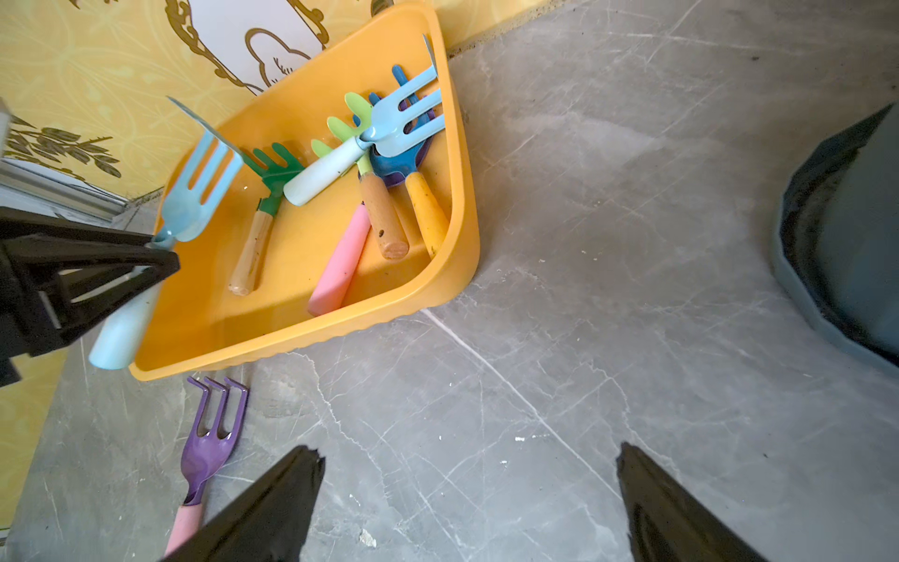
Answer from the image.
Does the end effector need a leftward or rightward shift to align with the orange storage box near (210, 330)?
Left.
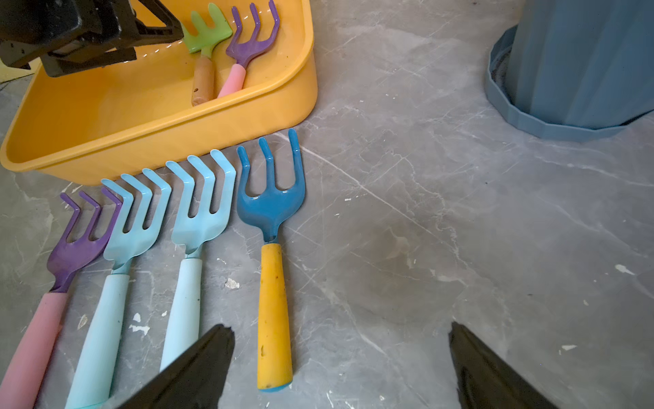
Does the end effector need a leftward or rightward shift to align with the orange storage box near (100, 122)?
Left.
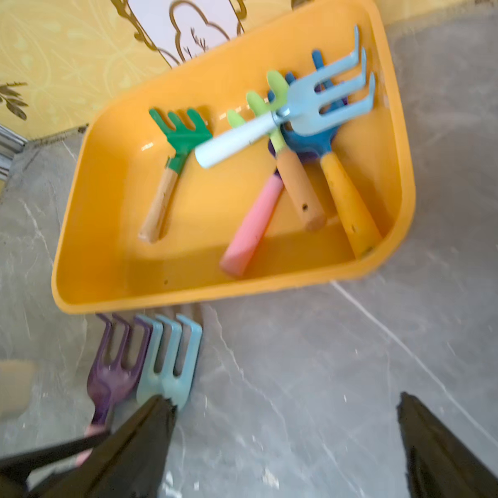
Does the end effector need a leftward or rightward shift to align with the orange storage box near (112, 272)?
Left.
